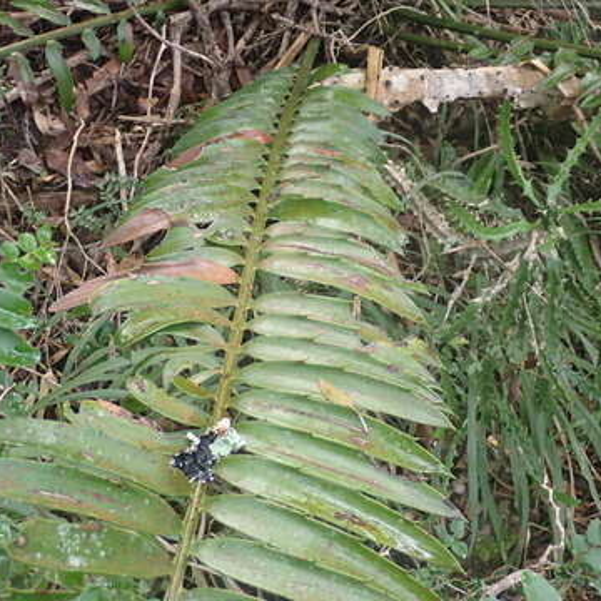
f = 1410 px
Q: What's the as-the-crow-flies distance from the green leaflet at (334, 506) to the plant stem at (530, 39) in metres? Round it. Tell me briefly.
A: approx 0.6 m
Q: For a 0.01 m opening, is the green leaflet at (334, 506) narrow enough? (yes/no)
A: No
